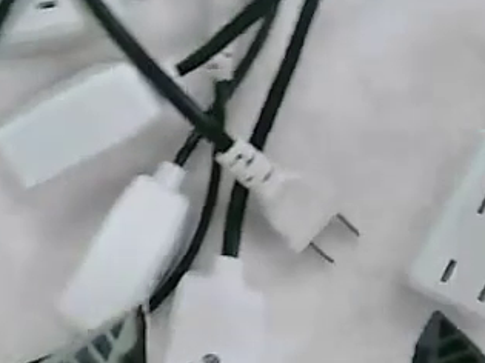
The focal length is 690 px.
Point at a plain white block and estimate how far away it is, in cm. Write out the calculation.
Position in the image: (80, 114)
Edges: (3, 157), (148, 85)
Apparent size = √((148 − 3)² + (157 − 85)²) = 162 px
Physical size ≈ 4.4 cm
Distance = focal length × physical size / apparent size = 690 × 4.4 / 162 = 18.7 cm
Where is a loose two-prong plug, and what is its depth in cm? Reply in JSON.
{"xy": [310, 214], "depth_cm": 19.5}
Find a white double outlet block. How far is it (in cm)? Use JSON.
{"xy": [482, 229], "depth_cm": 19.6}
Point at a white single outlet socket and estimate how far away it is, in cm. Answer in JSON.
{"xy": [210, 362], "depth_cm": 19.9}
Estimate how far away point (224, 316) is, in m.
0.20
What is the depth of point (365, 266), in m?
0.21
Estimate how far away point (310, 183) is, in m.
0.20
